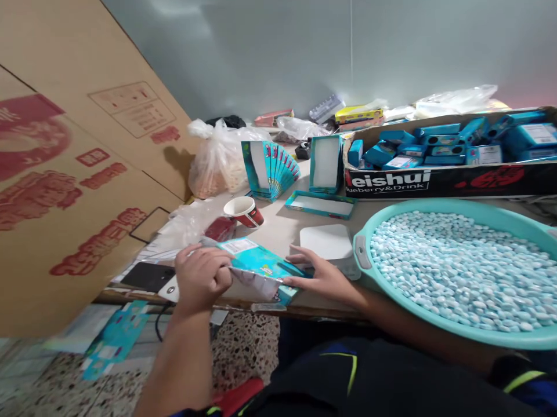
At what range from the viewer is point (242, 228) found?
0.62m

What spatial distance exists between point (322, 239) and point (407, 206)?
0.726 ft

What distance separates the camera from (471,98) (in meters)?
0.68

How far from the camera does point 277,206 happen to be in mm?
649

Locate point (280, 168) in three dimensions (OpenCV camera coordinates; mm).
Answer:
(10, -179, 628)

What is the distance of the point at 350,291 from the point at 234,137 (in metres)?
0.76

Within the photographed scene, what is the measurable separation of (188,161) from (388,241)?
85.0 cm

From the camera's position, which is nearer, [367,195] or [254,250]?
[254,250]

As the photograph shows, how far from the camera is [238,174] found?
0.73m

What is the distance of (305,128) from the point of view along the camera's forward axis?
0.87 meters

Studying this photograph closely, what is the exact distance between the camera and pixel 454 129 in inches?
18.89

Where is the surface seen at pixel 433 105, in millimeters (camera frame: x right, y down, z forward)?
(713, -633, 768)

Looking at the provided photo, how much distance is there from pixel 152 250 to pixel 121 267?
97 mm

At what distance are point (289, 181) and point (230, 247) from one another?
396mm

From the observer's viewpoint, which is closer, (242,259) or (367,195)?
(242,259)

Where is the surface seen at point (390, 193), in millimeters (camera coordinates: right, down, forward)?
(319, -56, 494)

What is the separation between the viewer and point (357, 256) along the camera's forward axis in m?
0.33

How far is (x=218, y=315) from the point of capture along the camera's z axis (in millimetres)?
1144

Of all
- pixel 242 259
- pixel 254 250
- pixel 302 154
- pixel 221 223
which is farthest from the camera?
pixel 302 154

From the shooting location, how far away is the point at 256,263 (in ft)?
1.27

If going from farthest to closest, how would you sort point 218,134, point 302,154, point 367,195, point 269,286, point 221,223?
point 302,154 > point 218,134 > point 221,223 > point 367,195 > point 269,286

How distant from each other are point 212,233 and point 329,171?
0.43 m

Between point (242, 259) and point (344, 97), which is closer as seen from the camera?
point (242, 259)
